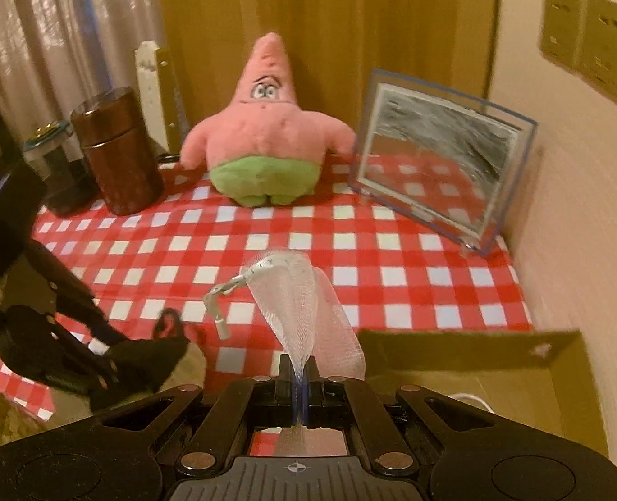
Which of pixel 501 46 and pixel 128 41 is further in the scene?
pixel 128 41

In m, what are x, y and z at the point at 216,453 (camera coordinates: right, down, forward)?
(-0.019, 0.041, 0.059)

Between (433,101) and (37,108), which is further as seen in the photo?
(37,108)

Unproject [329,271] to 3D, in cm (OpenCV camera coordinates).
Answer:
(2.3, 2.4, 38.2)

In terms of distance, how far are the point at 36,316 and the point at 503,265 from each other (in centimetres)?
47.0

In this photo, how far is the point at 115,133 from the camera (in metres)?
0.416

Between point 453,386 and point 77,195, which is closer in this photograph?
point 453,386

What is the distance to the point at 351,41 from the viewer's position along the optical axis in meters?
0.431

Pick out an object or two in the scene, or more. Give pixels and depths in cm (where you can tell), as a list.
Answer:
- cardboard box (468, 353): 25.7 cm
- white mesh pouch (297, 305)

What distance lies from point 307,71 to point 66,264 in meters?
0.475

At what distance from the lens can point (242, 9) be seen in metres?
0.402

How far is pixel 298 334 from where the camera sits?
13.4 cm

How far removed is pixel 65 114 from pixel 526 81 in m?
1.949

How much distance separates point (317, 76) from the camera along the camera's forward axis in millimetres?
477

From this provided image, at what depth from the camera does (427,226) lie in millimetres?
424

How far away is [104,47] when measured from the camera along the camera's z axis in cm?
112.6

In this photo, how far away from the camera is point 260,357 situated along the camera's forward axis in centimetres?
30.9

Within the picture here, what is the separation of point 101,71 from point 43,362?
5.314ft
